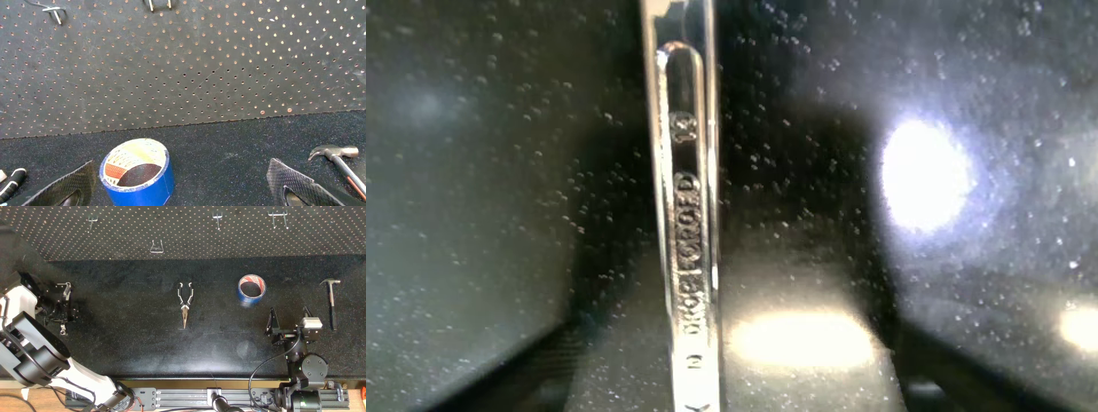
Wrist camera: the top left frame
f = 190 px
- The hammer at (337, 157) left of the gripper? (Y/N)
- N.
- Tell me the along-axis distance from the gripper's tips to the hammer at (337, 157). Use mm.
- Looks like 121 millimetres.
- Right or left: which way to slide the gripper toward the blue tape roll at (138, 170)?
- Left, I think.
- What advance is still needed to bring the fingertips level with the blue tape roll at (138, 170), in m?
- 0.133 metres forward.
